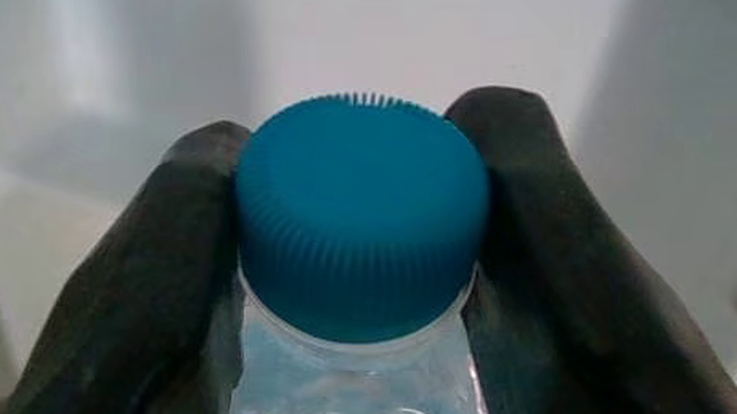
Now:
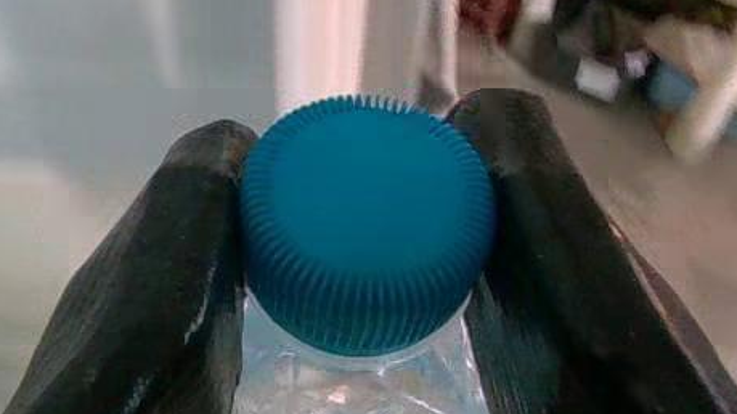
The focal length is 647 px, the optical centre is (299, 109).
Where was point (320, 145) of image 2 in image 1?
moved
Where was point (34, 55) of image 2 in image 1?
hidden
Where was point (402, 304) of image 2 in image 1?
on the gripper
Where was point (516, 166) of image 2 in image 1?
on the gripper
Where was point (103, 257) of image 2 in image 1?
on the gripper
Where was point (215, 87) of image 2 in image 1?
hidden
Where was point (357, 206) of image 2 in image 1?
moved
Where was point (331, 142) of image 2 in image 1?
moved
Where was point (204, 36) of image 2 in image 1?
hidden
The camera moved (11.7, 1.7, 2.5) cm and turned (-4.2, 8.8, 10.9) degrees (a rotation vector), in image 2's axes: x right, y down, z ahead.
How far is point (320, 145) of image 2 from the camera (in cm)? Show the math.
Same point in image 1: it moved, so can't triangulate
Depth ~ 8.0 cm
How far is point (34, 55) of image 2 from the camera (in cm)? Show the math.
Same point in image 1: hidden, so can't triangulate
Depth ~ 30.1 cm
